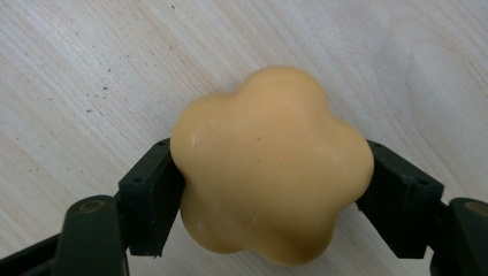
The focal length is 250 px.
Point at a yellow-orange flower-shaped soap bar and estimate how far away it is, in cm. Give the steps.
Position in the image: (273, 160)
Edges: (202, 97), (326, 245)
Apparent size = sqrt((326 - 202)^2 + (245 - 97)^2) = 193 px
Actual size ≈ 5.7 cm
Distance = focal length * actual size / apparent size = 250 * 5.7 / 193 = 7.4 cm
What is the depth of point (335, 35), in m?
0.099
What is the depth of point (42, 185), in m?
0.111
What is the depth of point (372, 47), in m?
0.100
